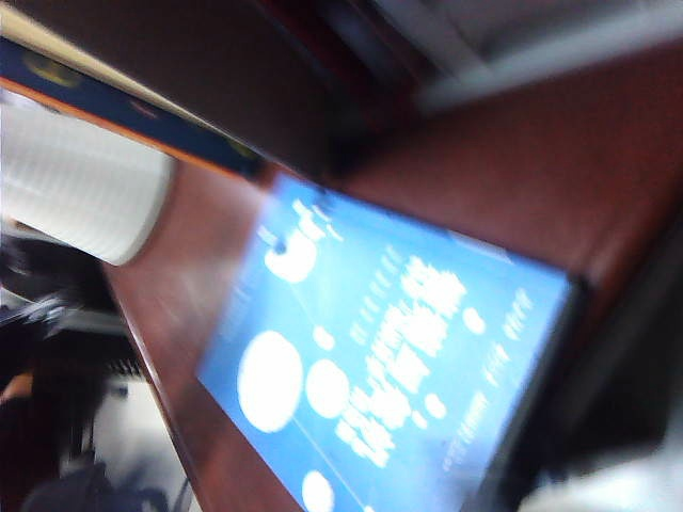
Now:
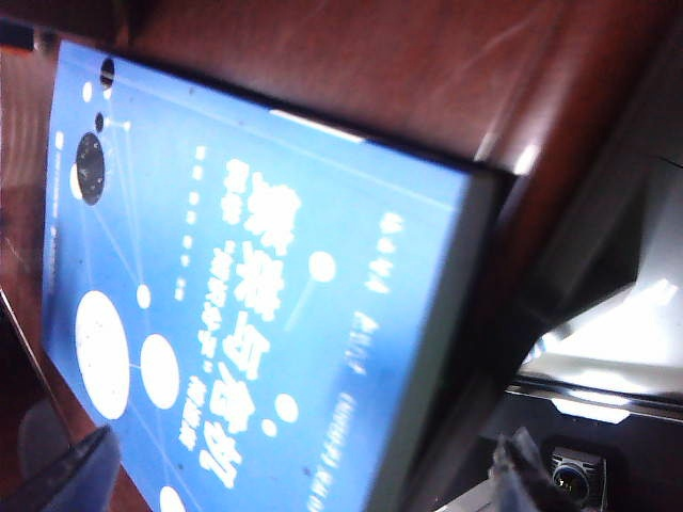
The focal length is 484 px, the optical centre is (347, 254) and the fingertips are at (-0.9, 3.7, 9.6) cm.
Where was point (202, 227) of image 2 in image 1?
[381, 292]
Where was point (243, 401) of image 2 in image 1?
[403, 407]
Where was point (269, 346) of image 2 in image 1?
[426, 368]
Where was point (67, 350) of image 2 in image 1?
[227, 376]
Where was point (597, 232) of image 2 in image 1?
[630, 326]
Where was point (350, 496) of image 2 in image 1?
[479, 458]
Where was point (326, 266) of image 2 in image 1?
[474, 320]
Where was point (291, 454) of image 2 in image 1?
[436, 438]
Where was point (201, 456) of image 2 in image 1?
[356, 446]
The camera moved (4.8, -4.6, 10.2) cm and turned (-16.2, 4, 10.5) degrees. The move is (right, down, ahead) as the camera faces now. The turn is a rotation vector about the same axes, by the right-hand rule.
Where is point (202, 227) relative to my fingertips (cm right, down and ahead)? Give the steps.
In image 1: (381, 292)
Lens distortion: small
Corrected for the turn = (381, 292) rotated by (16.2, -4, -10.5) degrees = (341, 151)
Shift in x = 341 - 202 = 139 px
Pixels from centre = 341 - 347 = -6 px
Depth = (focal length * move right - pixels from centre * move ahead) / shift = (484 * 4.8 - (-6) * 10.2) / 139 = (2323.2 - (-61.2)) / 139 = 2384.4 / 139 = 17.2 cm
Right of the camera = (x - centre x) * depth / focal length = (202 - 347) * 17.2 / 484 = -5.2 cm
Down from the camera = (y - centre y) * depth / focal length = (227 - 254) * 17.2 / 484 = -1.0 cm
Offset = (right, down, depth) - fingertips = (-5.2, -1.0, 17.2) - (-0.9, 3.7, 9.6) = (-4.3, -4.7, 7.6) cm
Between the fingers? no
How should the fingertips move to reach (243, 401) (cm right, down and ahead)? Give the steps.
In image 1: (403, 407)
Lens distortion: small
Corrected for the turn = (403, 407) rotated by (16.2, -4, -10.5) degrees = (381, 257)
Shift in y = 257 - 401 = -144 px
Pixels from centre = 257 - 254 = 3 px
Depth = (focal length * move down - pixels from centre * move ahead) / shift = (484 * (-4.6) - 3 * 10.2) / (-144) = (-2226.4 - 30.6) / (-144) = -2257 / (-144) = 15.7 cm
Right of the camera = (x - centre x) * depth / focal length = (243 - 347) * 15.7 / 484 = -3.4 cm
Down from the camera = (y - centre y) * depth / focal length = (401 - 254) * 15.7 / 484 = 4.8 cm
Offset = (right, down, depth) - fingertips = (-3.4, 4.8, 15.7) - (-0.9, 3.7, 9.6) = (-2.5, 1.1, 6.1) cm
Between the fingers? no
